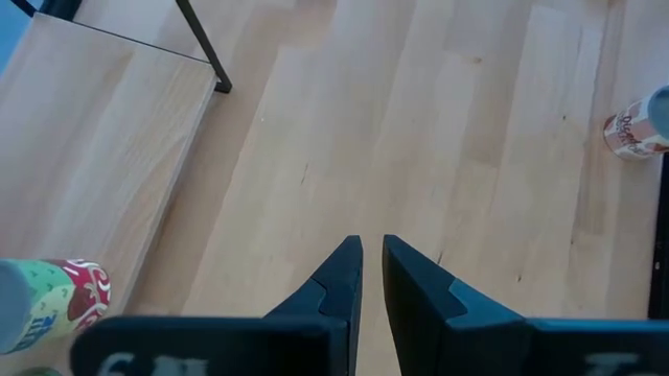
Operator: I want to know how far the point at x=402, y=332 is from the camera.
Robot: 3.1 inches.
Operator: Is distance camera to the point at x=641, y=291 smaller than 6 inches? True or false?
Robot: False.
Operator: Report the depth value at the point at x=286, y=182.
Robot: 14.6 inches.
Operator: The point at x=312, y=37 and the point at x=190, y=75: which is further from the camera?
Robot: The point at x=312, y=37.
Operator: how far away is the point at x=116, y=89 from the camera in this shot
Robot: 13.2 inches.
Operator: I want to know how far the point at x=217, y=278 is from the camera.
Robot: 13.7 inches.
